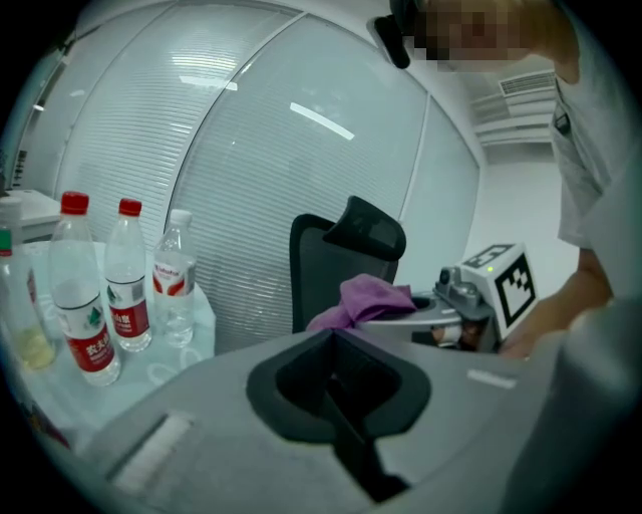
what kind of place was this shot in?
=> An office-like room
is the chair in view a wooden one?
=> No, it's a black office-style chair with a mesh back.
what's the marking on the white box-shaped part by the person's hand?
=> It has a black and white square fiducial-style marker on it.
How far does the camera sit from the chair at (330, 255) (centimeters)? Roughly is fine.
=> 53 cm
